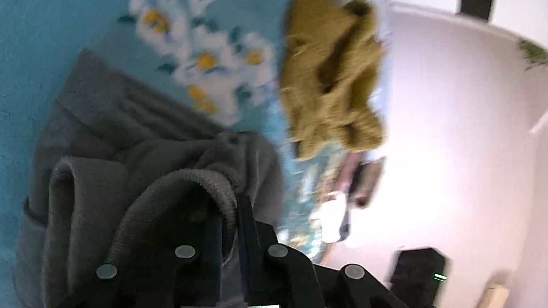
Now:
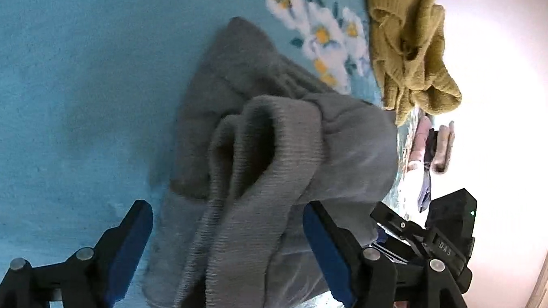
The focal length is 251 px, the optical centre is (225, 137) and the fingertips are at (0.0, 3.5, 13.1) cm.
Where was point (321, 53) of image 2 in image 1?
[201, 80]
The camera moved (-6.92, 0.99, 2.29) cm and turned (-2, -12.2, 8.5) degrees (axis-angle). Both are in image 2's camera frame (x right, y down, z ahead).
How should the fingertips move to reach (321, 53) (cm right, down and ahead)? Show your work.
Same point in image 1: (201, 80)
Lens distortion: too large to triangulate
Depth ≈ 21.0 cm
Right of the camera ≈ 8.9 cm
Down from the camera ≈ -7.8 cm
Offset = (right, down, depth) - fingertips = (8.9, -7.8, 21.0) - (0.0, 3.5, 13.1) = (8.9, -11.3, 7.9) cm
Between the fingers? no
